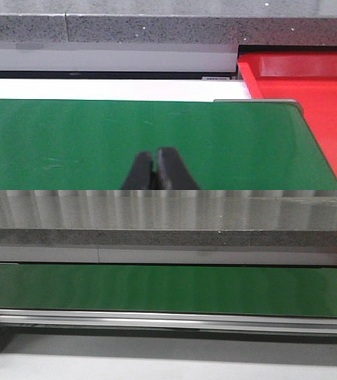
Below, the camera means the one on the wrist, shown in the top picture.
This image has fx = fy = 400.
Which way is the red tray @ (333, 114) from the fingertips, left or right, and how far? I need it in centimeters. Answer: right: 20.4 cm
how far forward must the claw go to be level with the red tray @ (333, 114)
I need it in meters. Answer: 0.322 m
